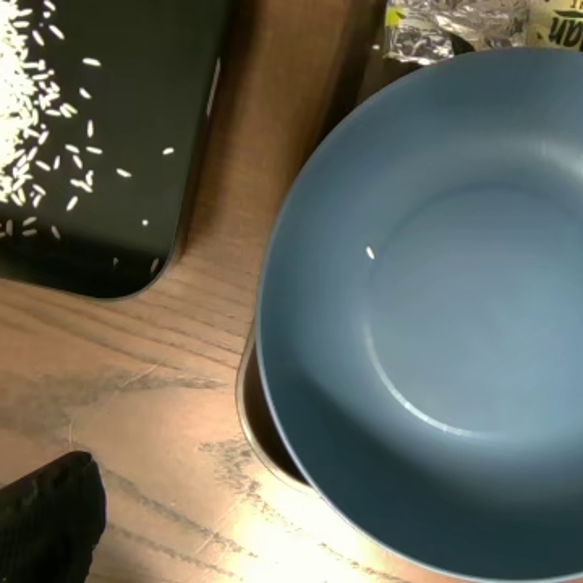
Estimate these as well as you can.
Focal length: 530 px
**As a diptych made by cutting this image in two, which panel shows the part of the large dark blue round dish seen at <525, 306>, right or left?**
right

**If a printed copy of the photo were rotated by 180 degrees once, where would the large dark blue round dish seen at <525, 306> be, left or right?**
left

